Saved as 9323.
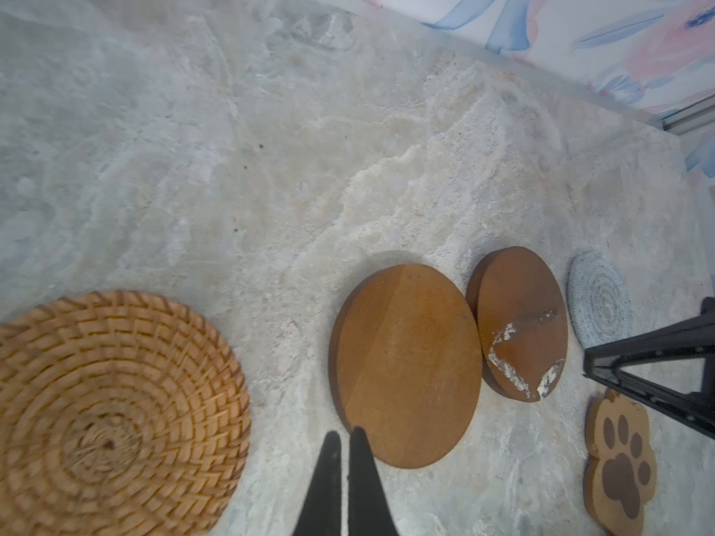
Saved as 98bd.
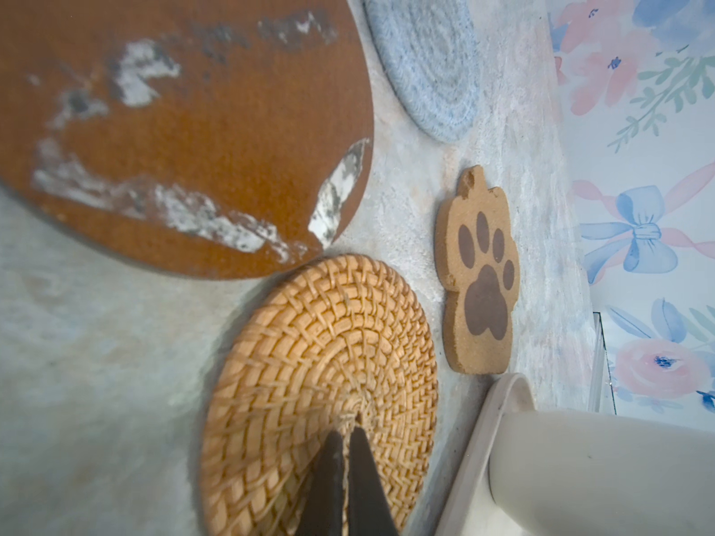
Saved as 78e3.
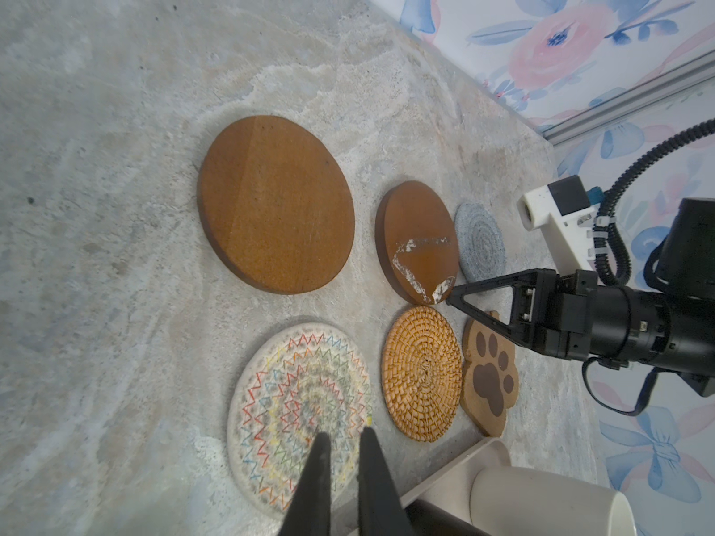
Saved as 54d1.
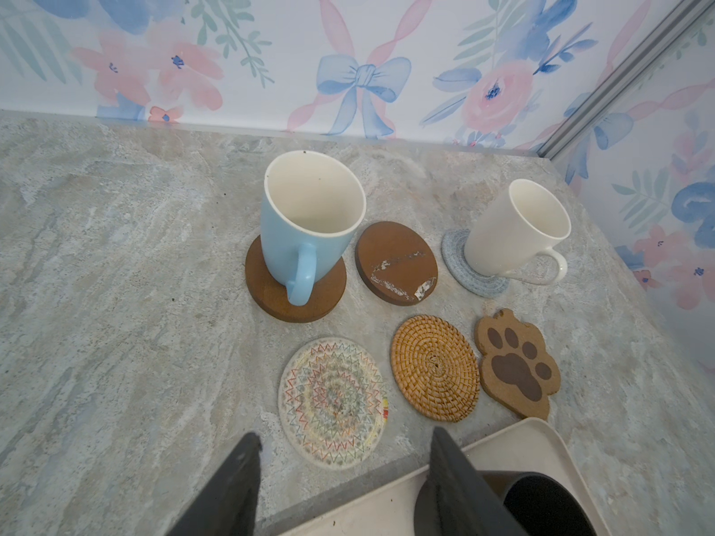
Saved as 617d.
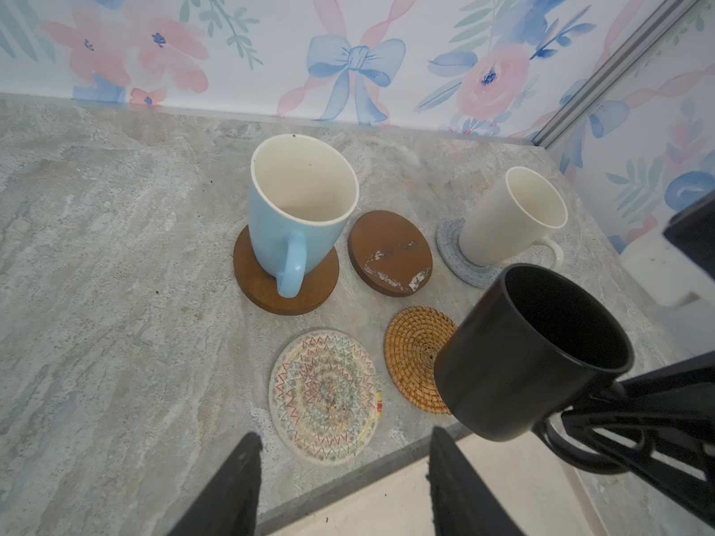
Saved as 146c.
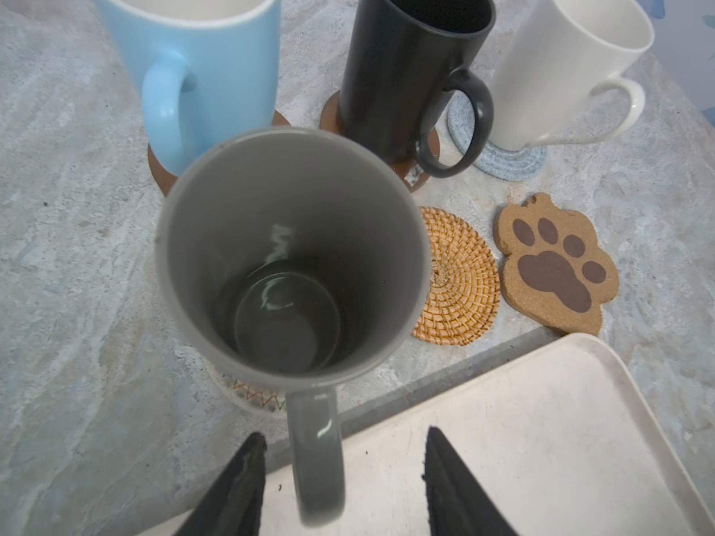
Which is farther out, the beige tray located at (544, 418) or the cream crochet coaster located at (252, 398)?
the beige tray
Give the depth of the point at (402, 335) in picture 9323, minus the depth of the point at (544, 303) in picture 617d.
-0.053 m
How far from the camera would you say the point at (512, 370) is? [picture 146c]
about 0.222 m
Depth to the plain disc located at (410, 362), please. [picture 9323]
about 0.177 m
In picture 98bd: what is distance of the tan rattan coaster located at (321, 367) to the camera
about 0.096 m
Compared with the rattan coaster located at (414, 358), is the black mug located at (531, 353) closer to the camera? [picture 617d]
yes
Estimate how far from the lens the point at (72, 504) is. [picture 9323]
about 0.101 m
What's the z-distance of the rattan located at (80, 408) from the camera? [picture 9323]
about 0.107 m
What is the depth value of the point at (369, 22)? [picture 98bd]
about 0.132 m
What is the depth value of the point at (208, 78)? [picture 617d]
about 0.368 m
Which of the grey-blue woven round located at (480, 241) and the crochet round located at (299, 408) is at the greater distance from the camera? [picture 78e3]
the grey-blue woven round
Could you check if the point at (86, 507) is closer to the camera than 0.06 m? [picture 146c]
no
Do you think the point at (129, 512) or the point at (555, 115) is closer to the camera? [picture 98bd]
the point at (129, 512)
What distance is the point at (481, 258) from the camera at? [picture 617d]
about 0.398 m
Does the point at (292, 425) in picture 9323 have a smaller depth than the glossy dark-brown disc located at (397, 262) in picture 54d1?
yes
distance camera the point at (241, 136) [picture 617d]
about 0.373 m
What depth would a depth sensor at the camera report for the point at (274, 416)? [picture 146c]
about 0.170 m
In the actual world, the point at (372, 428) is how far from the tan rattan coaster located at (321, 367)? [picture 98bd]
about 0.034 m
